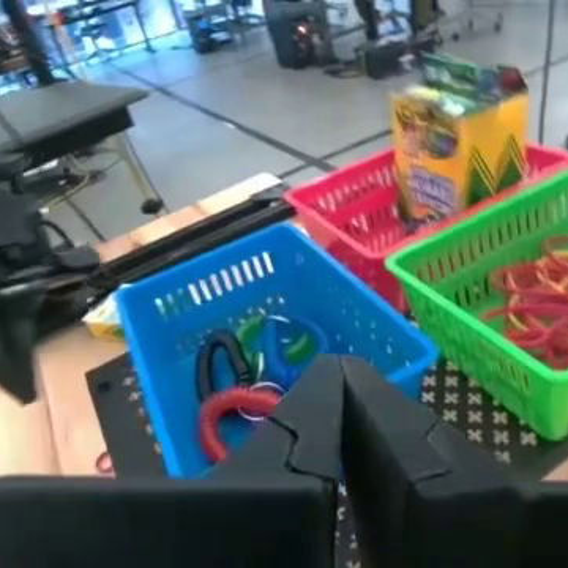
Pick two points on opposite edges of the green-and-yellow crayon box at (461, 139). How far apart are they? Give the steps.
True span ≈ 8.1 cm
Endpoints: (393, 139), (524, 139)
Span in pixels = 524 - 393 = 131 px
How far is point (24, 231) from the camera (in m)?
0.33
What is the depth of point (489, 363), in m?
0.22
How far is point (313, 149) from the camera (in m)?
3.25
